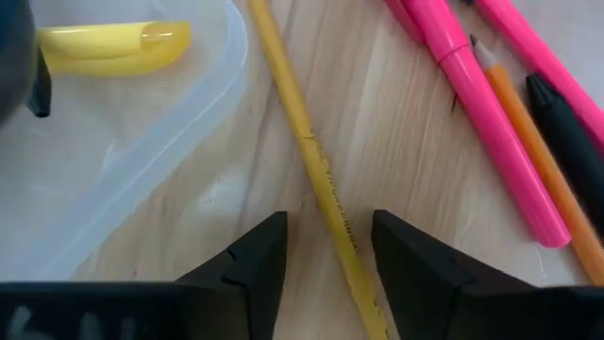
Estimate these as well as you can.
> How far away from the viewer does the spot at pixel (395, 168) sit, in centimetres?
9.2 cm
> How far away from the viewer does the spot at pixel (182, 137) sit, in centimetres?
9.4 cm
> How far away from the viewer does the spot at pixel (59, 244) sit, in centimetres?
9.4 cm
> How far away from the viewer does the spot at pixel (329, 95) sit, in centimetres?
9.2 cm
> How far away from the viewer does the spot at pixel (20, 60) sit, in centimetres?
7.3 cm
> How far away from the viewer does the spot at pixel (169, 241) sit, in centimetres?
9.3 cm
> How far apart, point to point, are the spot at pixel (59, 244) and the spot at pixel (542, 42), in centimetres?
15.7 cm
